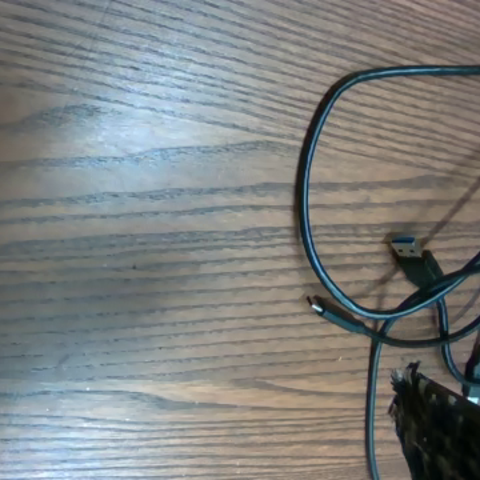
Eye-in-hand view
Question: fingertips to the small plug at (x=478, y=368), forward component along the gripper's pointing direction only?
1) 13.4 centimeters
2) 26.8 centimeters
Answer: 1

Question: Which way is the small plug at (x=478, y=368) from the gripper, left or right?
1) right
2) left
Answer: 1

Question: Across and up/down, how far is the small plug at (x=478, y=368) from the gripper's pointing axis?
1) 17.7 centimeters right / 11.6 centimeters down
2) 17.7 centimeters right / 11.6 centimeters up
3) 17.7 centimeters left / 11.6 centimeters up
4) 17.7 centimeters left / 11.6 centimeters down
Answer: 1

